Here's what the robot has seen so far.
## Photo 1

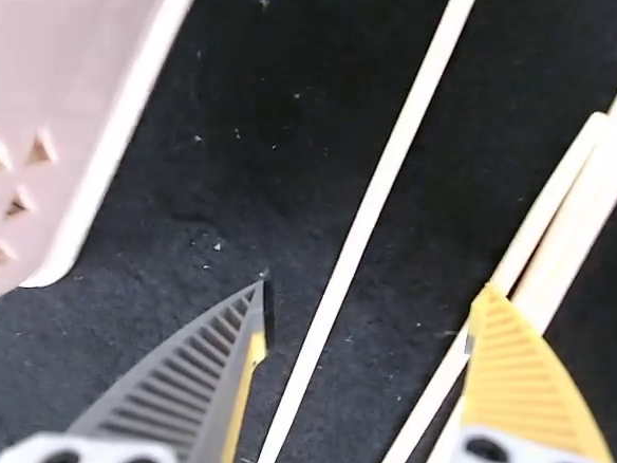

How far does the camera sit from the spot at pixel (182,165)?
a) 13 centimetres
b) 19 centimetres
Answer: a)
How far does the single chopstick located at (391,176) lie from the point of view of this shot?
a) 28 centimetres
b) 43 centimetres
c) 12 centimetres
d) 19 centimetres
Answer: c)
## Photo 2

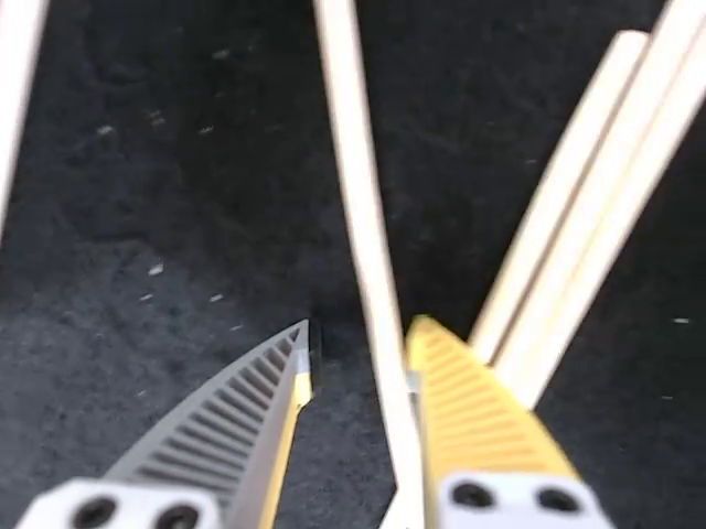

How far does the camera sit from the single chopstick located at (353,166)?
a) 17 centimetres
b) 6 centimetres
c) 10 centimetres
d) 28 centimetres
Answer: c)
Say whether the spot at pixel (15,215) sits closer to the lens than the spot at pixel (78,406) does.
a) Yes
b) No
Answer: a)
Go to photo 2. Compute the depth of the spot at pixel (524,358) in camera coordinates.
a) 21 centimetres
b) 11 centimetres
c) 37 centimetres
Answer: b)
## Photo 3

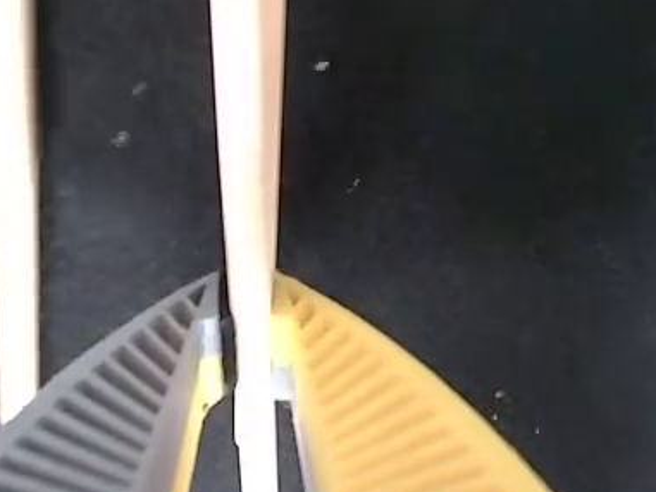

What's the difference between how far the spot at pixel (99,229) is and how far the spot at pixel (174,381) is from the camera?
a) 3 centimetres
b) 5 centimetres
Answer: a)
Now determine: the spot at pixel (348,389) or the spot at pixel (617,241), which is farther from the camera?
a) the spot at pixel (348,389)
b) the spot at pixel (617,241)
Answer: b)
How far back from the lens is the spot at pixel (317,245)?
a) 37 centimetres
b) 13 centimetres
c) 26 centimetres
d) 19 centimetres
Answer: b)
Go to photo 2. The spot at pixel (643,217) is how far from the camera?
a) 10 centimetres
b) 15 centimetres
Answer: a)
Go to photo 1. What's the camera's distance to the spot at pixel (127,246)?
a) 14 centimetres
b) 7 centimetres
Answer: a)
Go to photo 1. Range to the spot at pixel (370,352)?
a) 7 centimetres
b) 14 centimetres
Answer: b)
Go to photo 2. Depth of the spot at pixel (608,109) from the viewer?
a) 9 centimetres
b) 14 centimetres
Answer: a)
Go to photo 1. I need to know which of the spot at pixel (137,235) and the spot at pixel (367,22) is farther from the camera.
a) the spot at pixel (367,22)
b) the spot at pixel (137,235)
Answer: b)
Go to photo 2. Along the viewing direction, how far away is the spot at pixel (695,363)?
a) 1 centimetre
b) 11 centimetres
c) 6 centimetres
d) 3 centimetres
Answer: b)
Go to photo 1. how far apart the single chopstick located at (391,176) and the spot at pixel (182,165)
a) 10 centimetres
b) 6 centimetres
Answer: b)
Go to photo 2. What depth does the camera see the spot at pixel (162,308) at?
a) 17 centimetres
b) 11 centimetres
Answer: b)
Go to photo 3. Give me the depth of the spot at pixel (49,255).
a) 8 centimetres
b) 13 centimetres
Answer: b)
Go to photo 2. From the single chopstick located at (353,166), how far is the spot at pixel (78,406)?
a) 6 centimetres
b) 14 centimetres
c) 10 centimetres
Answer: c)
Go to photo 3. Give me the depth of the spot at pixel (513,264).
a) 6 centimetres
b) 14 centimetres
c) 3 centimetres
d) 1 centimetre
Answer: b)
